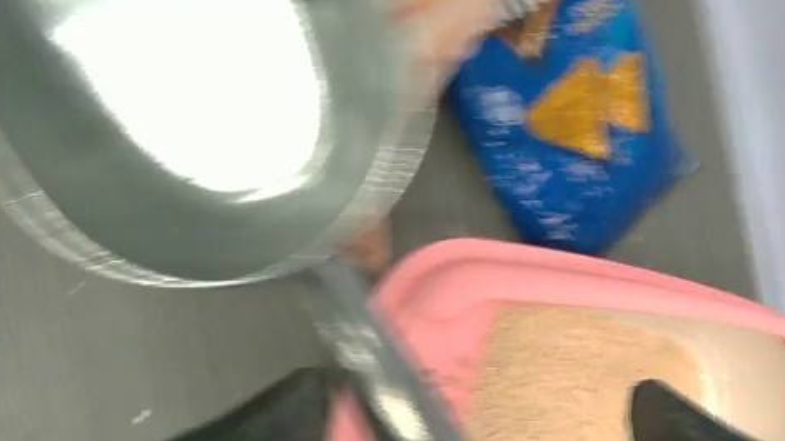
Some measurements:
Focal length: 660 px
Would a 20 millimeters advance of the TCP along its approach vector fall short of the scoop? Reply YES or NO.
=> YES
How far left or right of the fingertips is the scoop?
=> left 69 millimeters
